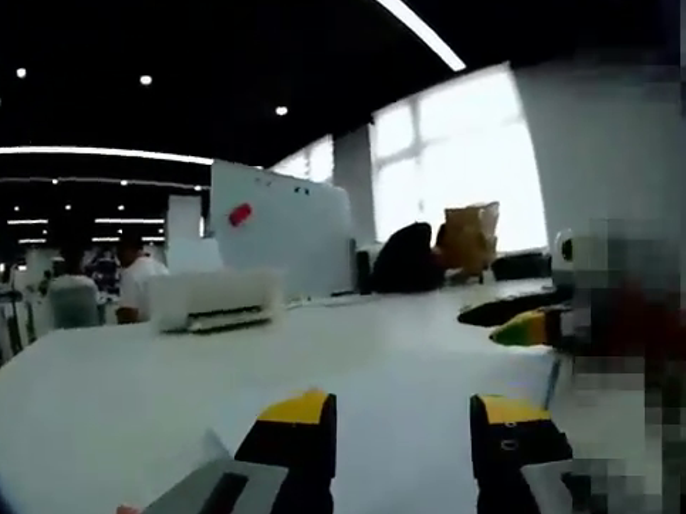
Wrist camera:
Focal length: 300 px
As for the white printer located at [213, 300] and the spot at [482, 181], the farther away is the spot at [482, 181].
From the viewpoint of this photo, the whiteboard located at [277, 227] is 139 centimetres away.
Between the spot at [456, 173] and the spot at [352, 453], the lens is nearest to the spot at [352, 453].
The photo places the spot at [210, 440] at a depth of 19 centimetres.
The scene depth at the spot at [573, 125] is 166 centimetres.
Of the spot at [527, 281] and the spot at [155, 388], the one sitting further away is the spot at [527, 281].
